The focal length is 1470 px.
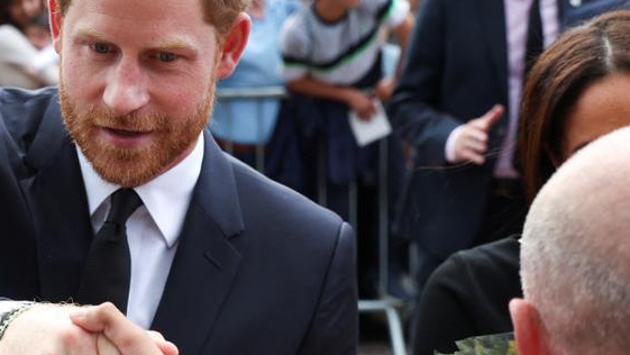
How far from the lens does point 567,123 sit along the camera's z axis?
3.05 meters

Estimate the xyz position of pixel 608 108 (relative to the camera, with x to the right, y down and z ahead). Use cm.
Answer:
(58, -14, 299)

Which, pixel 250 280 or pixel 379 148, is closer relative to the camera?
pixel 250 280

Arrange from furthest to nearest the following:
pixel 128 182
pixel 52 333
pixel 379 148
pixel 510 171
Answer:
pixel 379 148
pixel 510 171
pixel 128 182
pixel 52 333

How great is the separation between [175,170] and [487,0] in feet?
13.0

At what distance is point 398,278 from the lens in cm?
914

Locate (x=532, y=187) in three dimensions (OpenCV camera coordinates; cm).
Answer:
(45, 2, 309)

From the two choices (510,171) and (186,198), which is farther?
(510,171)

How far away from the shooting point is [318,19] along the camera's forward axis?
8490 mm

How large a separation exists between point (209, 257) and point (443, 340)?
28.3 inches

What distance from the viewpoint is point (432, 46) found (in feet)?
21.0

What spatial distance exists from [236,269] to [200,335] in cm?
14

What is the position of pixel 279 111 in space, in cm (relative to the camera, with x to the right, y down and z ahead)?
(-21, -39, 877)

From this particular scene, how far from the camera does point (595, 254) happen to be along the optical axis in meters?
1.60

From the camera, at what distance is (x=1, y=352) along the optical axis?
216 cm

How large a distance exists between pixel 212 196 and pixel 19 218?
34cm

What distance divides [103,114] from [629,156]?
1082 millimetres

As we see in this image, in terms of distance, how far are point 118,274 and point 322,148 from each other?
6286mm

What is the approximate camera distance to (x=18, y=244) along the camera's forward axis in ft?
8.21

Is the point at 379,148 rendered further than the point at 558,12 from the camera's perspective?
Yes

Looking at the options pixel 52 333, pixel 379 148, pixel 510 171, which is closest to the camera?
pixel 52 333

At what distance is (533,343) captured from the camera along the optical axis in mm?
1705

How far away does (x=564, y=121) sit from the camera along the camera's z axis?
305 centimetres
